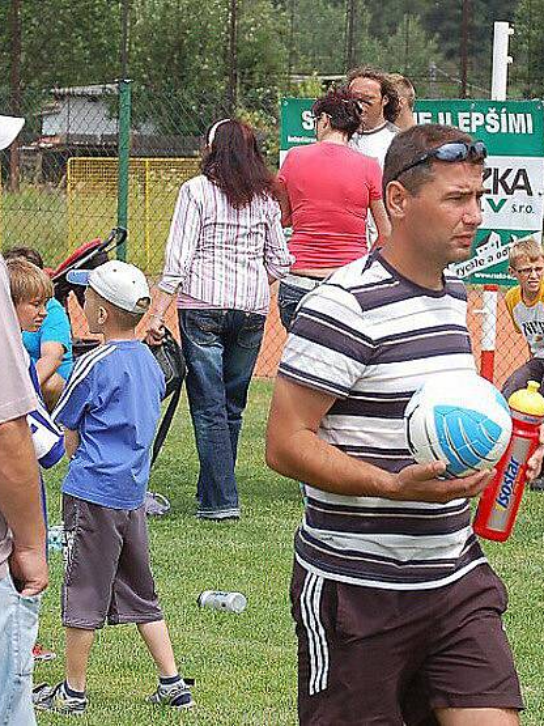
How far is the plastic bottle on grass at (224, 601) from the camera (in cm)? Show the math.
Edges: (197, 597), (247, 604)
Physical span ~ 22.8 cm
Span in pixels = sqrt((247 - 197)**2 + (604 - 597)**2) = 50 px
Focal length ~ 1620 px
Depth = focal length * physical span / span in pixels = 1620 * 22.8 / 50 = 738.7 cm
